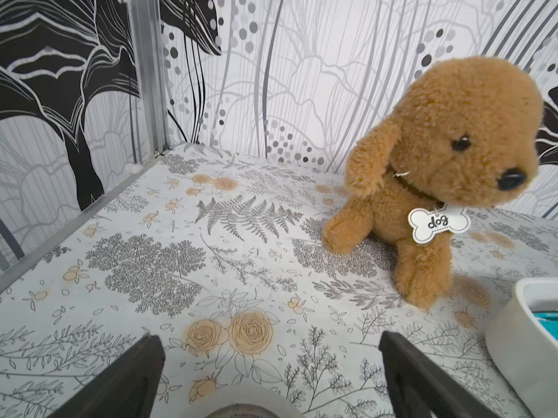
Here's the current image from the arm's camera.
Tell me how far it is between the spot at pixel x=315, y=386 and the spot at pixel x=45, y=193. Report lengths in centimetres.
35.9cm or so.
is the spot at pixel x=317, y=106 further away than 30cm from cam
(yes/no)
yes
Tell me by how much the spot at pixel x=93, y=40 is farther from the camera than the spot at pixel x=254, y=361. Report lengths in centimetres.
About 11.9cm further away.
Please report the distance between the lens and the spot at pixel x=186, y=342. Report lengths in centimetres.
It's 19.3cm away.
need distance the spot at pixel x=186, y=342 to the spot at pixel x=89, y=148
Report lengths in centimetres.
30.6cm or so.
Do you think the spot at pixel x=45, y=193 or the spot at pixel x=89, y=148 is closer to the camera?
The spot at pixel x=45, y=193 is nearer the lens.
